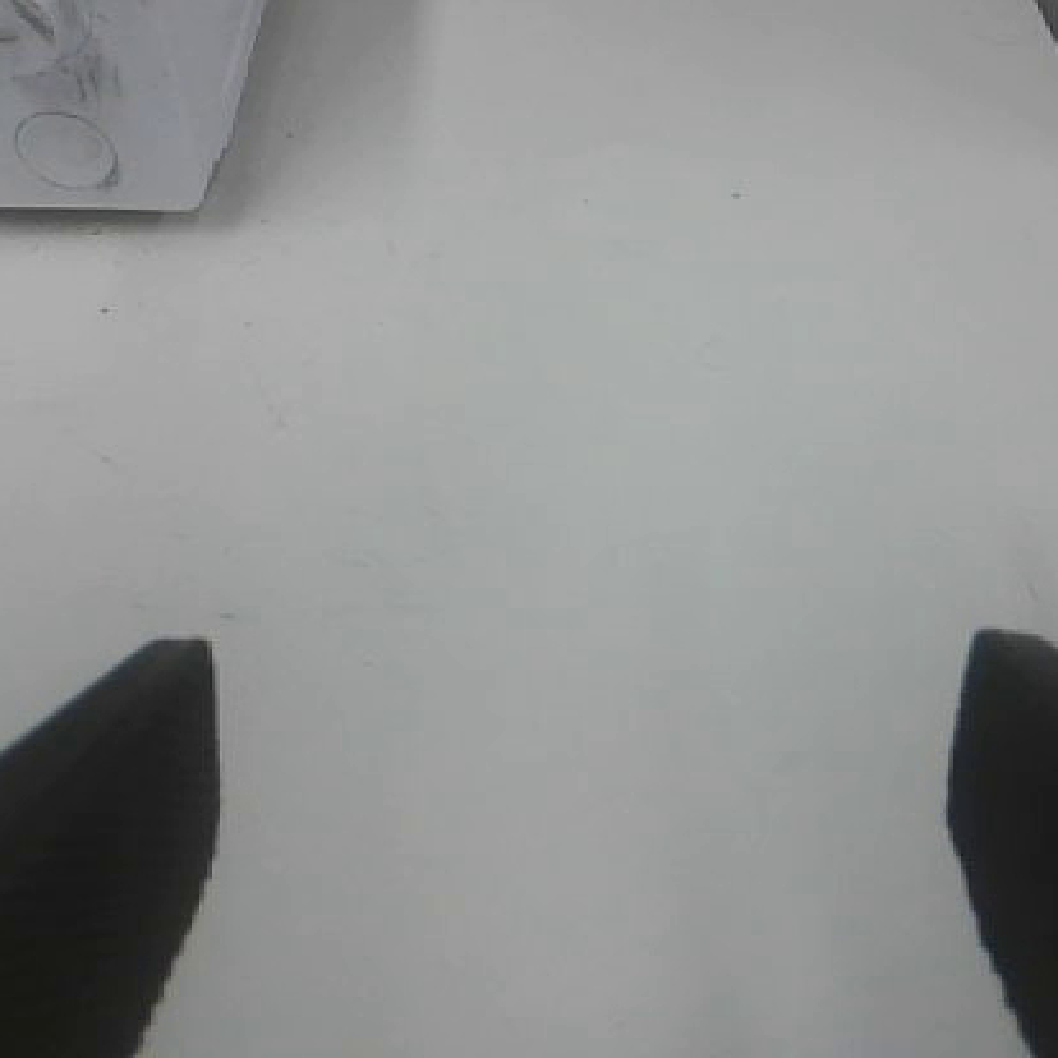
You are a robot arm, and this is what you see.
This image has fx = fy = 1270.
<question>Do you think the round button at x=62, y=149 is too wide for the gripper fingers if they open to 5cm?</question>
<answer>No</answer>
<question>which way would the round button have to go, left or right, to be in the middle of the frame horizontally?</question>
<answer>Right</answer>
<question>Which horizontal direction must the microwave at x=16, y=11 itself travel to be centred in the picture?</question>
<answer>Right</answer>
